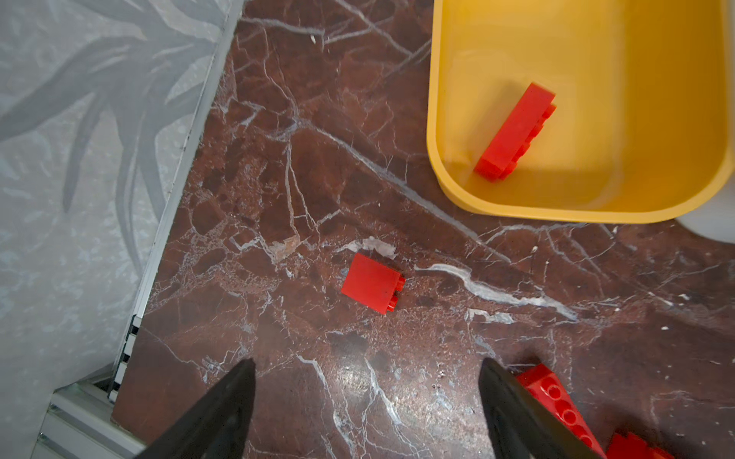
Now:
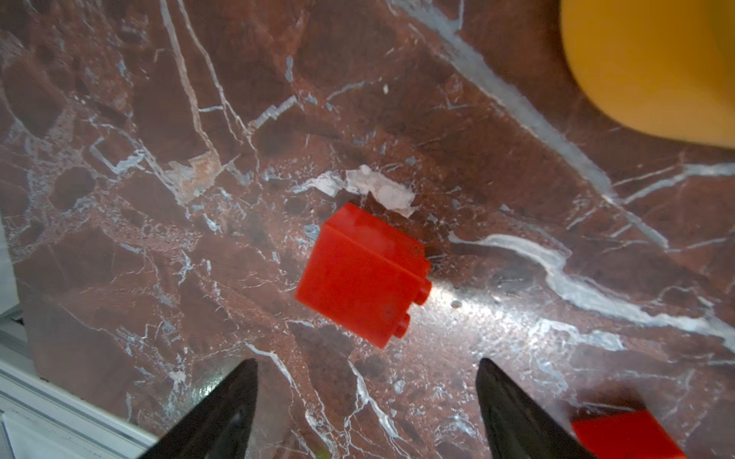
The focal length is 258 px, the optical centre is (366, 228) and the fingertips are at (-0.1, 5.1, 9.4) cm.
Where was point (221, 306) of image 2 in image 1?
[284, 327]
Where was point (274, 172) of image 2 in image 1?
[327, 242]
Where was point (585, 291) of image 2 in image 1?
[484, 289]
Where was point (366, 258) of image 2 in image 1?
[374, 267]
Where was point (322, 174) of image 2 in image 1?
[351, 242]
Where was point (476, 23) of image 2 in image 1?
[411, 181]
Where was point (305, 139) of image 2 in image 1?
[343, 226]
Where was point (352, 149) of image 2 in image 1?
[365, 229]
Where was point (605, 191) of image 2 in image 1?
[476, 239]
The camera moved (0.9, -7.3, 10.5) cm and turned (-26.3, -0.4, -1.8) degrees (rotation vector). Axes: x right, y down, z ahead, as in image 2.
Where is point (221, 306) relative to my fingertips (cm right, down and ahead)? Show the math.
In image 1: (284, 327)
Lens distortion: small
Corrected for the turn = (284, 327) rotated by (26.3, 0.4, 1.8) degrees = (290, 202)
Shift in y = 202 - 306 = -104 px
Pixels from centre = 202 - 228 = -26 px
Depth = (focal length * move down - pixels from centre * move ahead) / shift = (258 * (-7.3) - (-26) * 10.5) / (-104) = (-1883.4 - (-273)) / (-104) = -1610.4 / (-104) = 15.5 cm
Right of the camera: about -8.7 cm
Down from the camera: about 4.4 cm
Offset = (right, down, depth) - fingertips = (-8.7, 4.4, 15.5) - (-0.1, 5.1, 9.4) = (-8.6, -0.7, 6.1) cm
Is that point where the fingertips would close? no
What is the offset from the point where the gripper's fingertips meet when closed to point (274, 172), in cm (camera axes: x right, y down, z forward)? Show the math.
In image 1: (327, 242)
Lens distortion: small
Corrected for the turn = (327, 242) rotated by (26.3, 0.4, 1.8) degrees = (327, 116)
Shift in y = 116 - 172 = -56 px
Pixels from centre = 116 - 228 = -112 px
Depth = (focal length * move down - pixels from centre * move ahead) / shift = (258 * (-7.3) - (-112) * 10.5) / (-56) = (-1883.4 - (-1176)) / (-56) = -707.4 / (-56) = 12.6 cm
Right of the camera: about -4.5 cm
Down from the camera: about -2.5 cm
Offset = (right, down, depth) - fingertips = (-4.5, -2.5, 12.6) - (-0.1, 5.1, 9.4) = (-4.4, -7.6, 3.2) cm
Is that point where the fingertips would close? no
